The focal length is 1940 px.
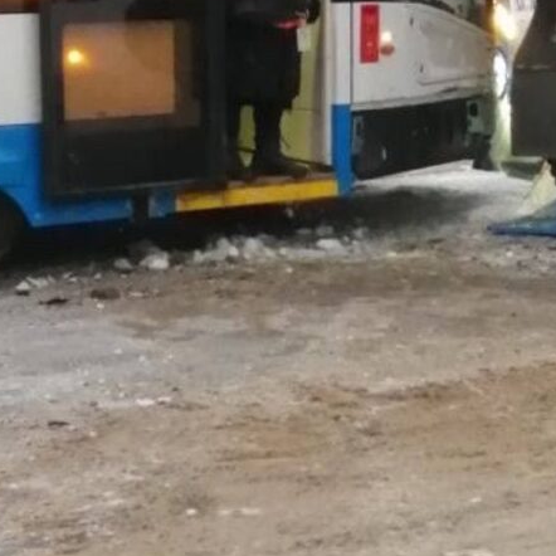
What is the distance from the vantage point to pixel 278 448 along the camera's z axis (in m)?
5.38

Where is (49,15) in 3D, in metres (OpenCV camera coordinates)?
(-0.85, -0.97, 7.19)

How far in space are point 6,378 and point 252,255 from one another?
2.07m

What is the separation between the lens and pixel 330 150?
8134 millimetres

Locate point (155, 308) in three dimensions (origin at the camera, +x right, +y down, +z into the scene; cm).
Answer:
(-44, 11, 709)

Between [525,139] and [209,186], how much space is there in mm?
1538

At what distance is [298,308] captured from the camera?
23.1ft

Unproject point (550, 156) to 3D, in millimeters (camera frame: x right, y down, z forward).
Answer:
(1193, -530, 8423)

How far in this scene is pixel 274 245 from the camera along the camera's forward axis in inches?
327

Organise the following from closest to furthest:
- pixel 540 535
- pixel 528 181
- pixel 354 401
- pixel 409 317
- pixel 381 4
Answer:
pixel 540 535 → pixel 354 401 → pixel 409 317 → pixel 381 4 → pixel 528 181

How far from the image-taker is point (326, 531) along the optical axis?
473 centimetres

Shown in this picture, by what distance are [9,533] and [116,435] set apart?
0.79m

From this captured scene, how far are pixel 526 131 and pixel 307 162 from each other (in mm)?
999

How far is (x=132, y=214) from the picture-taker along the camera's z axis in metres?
7.63

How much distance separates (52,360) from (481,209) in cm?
334

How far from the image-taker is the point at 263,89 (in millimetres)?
7828

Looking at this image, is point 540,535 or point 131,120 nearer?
point 540,535

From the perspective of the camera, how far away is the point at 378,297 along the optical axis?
7195 millimetres

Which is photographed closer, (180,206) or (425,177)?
(180,206)

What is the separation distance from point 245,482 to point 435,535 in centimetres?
64

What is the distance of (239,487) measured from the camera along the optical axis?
199 inches

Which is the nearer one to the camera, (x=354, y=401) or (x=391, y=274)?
(x=354, y=401)

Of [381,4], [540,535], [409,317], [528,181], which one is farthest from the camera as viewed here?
[528,181]
